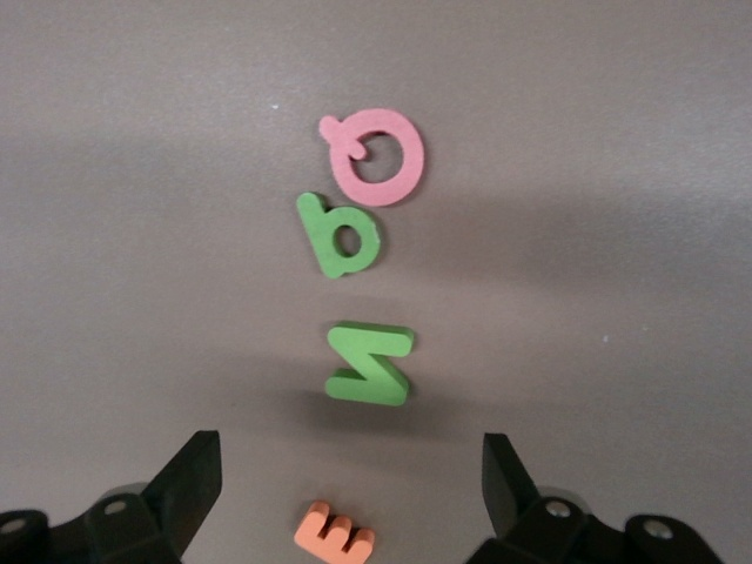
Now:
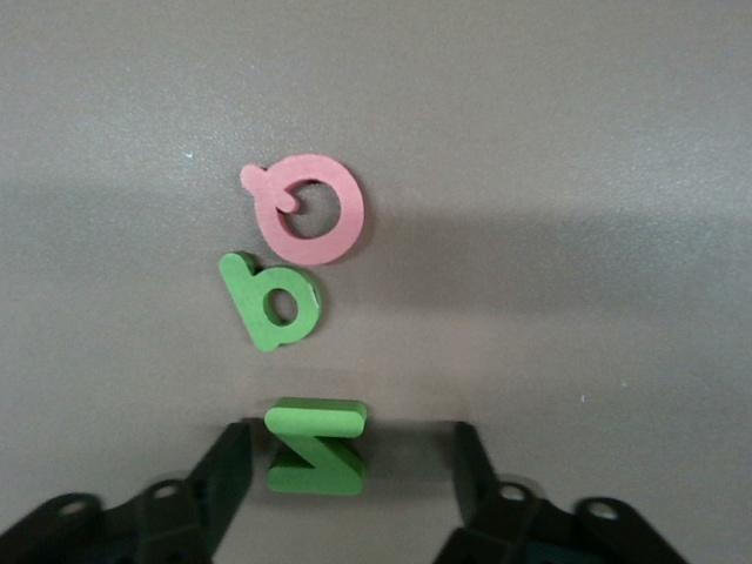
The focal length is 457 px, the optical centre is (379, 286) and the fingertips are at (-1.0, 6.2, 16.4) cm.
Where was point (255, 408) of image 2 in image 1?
[319, 327]
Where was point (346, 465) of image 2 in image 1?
[393, 380]
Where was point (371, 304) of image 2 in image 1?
[424, 244]
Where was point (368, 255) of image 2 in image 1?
[423, 200]
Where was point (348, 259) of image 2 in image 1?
[406, 202]
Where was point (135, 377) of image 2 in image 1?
[221, 296]
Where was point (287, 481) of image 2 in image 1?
[342, 389]
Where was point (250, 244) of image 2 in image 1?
[323, 186]
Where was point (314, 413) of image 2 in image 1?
[369, 333]
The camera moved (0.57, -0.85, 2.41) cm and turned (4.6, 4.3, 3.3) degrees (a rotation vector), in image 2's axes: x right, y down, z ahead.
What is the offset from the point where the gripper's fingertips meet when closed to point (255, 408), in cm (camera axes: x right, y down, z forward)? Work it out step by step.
Same point in image 1: (319, 327)
Lens distortion: small
With the camera's turn undone = (319, 327) rotated by (-4.6, -4.3, -3.3) degrees = (286, 370)
Shift in y = 370 - 408 = -38 px
Pixels from centre = 370 - 286 = 84 px
Depth = (focal length · move down - pixels from centre · move ahead) / shift = (457 · (-0.85) - 84 · 2.41) / (-38) = (-388.45 - 202.44) / (-38) = -590.89 / (-38) = 15.5 cm
Right of the camera = (x - centre x) · depth / focal length = (255 - 379) · 15.5 / 457 = -4.2 cm
Down from the camera = (y - centre y) · depth / focal length = (408 - 286) · 15.5 / 457 = 4.1 cm
Offset = (right, down, depth) - fingertips = (-4.2, 4.1, 15.5) - (-1.0, 6.2, 16.4) = (-3.2, -2.1, -0.9) cm
Is that point where the fingertips would close? no
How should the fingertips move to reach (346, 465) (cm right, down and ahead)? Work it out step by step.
Same point in image 1: (393, 380)
Lens distortion: small
With the camera's turn undone = (393, 380) rotated by (-4.6, -4.3, -3.3) degrees = (365, 419)
Shift in y = 419 - 465 = -46 px
Pixels from centre = 419 - 286 = 133 px
Depth = (focal length · move down - pixels from centre · move ahead) / shift = (457 · (-0.85) - 133 · 2.41) / (-46) = (-388.45 - 320.53) / (-46) = -708.98 / (-46) = 15.4 cm
Right of the camera = (x - centre x) · depth / focal length = (346 - 379) · 15.4 / 457 = -1.1 cm
Down from the camera = (y - centre y) · depth / focal length = (465 - 286) · 15.4 / 457 = 6.0 cm
Offset = (right, down, depth) - fingertips = (-1.1, 6.0, 15.4) - (-1.0, 6.2, 16.4) = (-0.1, -0.2, -1.0) cm
Is that point where the fingertips would close? yes
